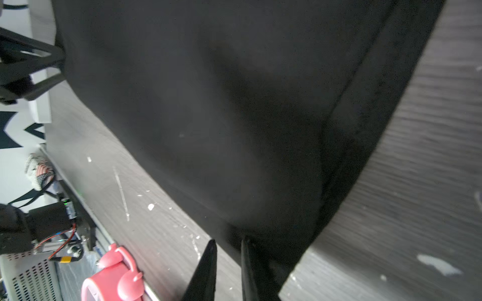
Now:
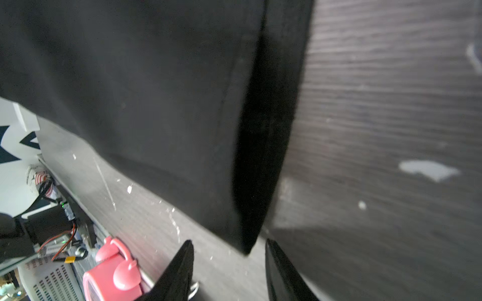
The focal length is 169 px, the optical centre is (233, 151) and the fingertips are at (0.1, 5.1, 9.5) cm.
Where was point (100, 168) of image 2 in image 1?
[120, 178]
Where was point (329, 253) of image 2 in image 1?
out of view
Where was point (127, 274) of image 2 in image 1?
[131, 286]
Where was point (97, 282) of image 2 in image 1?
[100, 290]
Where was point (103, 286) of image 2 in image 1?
[107, 295]
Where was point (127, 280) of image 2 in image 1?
[131, 291]
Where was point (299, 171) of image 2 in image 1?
[332, 238]
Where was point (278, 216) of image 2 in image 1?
[307, 268]
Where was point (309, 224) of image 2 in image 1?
[335, 281]
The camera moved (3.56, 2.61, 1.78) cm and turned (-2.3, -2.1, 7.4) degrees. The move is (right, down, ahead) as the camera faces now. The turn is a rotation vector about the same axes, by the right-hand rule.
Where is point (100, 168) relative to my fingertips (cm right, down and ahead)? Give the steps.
Match in image 1: (120, 178)
Lens distortion: small
With the camera's turn undone = (120, 178) rotated by (2.3, 2.1, -7.4) degrees = (133, 184)
Disparity in x = 133 − 100 = 33 px
Pixels from centre = 133 − 233 = -100 px
Depth = (focal length × move right − pixels from centre × move ahead) / disparity = (169 × 3.56 − (-100) × 1.78) / 33 = (601.64 − (-178)) / 33 = 779.64 / 33 = 23.6 cm
Right of the camera ≈ -18.5 cm
Down from the camera ≈ 2.2 cm
From the fingertips = (right, down, depth) − fingertips = (-18.5, 2.2, 23.6) − (0.1, 5.1, 9.5) = (-18.6, -2.9, 14.1) cm
Is that point where the fingertips would close? no
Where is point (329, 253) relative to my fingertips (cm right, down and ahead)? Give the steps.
Match in image 1: out of view, so can't triangulate
Depth by eye ≈ 8.0 cm
Right of the camera ≈ 4.6 cm
Down from the camera ≈ 4.5 cm
From the fingertips = (right, down, depth) − fingertips = (4.6, 4.5, 8.0) − (0.1, 5.1, 9.5) = (4.5, -0.6, -1.5) cm
Is that point where the fingertips would close? maybe
